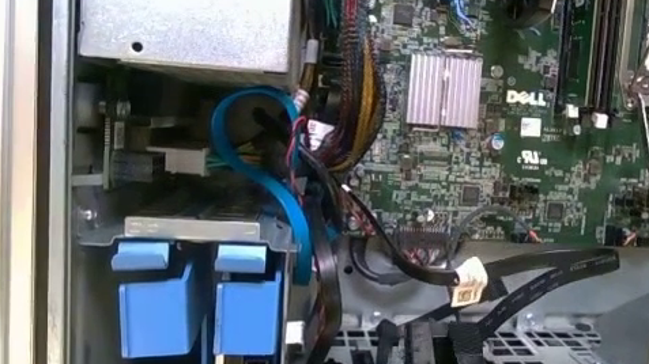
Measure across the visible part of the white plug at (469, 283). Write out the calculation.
Real span ~ 2.1 cm
Edges: (466, 305), (474, 257)
Span in pixels = sqrt((474 - 466)**2 + (305 - 257)**2) = 49 px
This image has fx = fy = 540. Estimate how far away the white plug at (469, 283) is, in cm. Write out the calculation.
Depth = focal length * real span / span in pixels = 540 * 2.1 / 49 = 23.1 cm
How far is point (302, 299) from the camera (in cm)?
25.0
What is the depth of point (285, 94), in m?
0.229
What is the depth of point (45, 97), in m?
0.155
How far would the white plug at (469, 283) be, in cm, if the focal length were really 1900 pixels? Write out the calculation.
Depth = focal length * real span / span in pixels = 1900 * 2.1 / 49 = 81.4 cm
